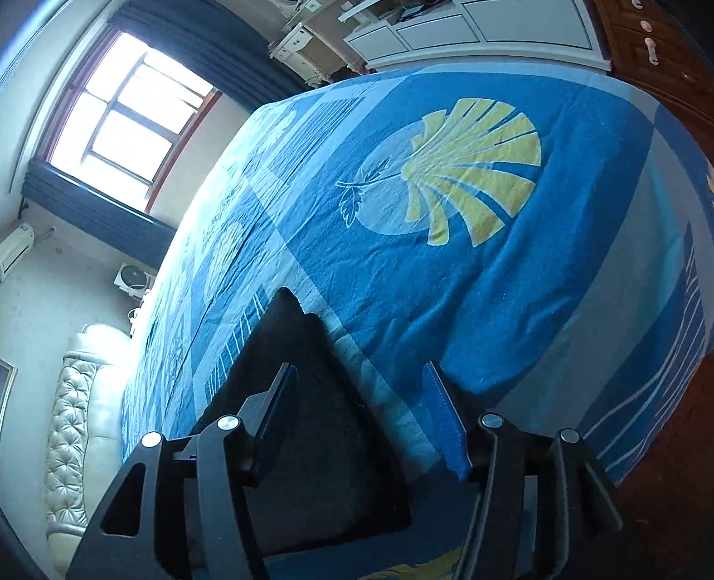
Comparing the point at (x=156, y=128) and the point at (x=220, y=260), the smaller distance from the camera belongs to the point at (x=220, y=260).
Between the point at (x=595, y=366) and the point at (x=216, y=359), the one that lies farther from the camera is the point at (x=216, y=359).
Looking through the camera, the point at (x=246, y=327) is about 9.2 inches away.
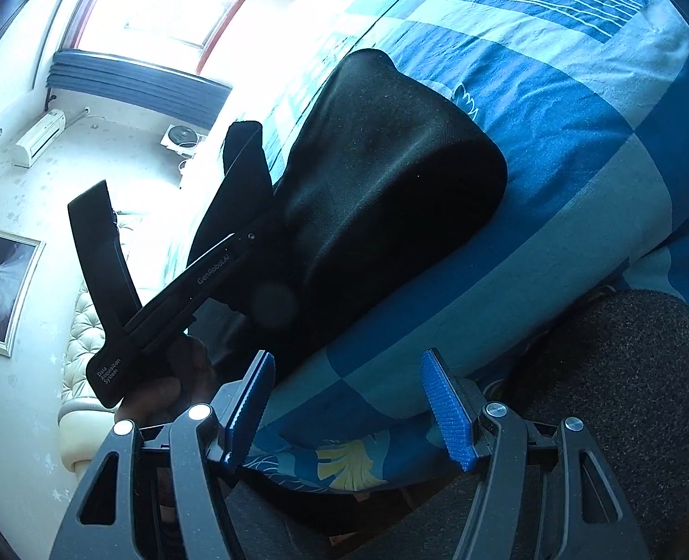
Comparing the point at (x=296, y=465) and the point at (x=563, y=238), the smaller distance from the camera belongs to the point at (x=563, y=238).
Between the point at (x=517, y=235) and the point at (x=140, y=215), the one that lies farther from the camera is the point at (x=140, y=215).
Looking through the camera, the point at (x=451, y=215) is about 4.6 inches away.
